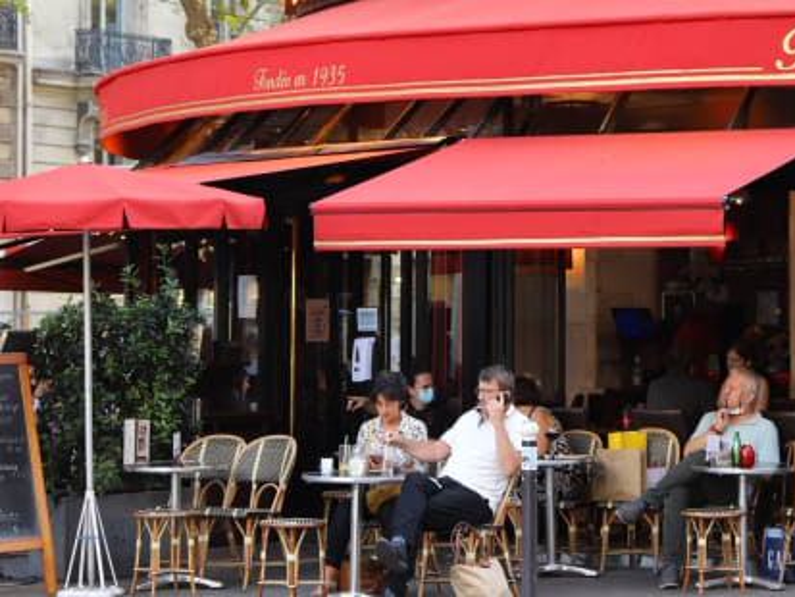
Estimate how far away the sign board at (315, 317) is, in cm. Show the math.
Edges: (317, 298), (317, 342)
Actual span ≈ 36.6 cm
Apparent span = 342 - 298 = 44 px
Focal length ≈ 1850 px
Depth = focal length × actual span / apparent span = 1850 × 36.6 / 44 = 1538.9 cm
